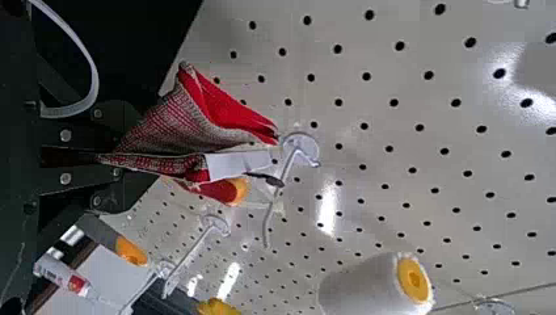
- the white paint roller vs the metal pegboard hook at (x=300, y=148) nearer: The white paint roller
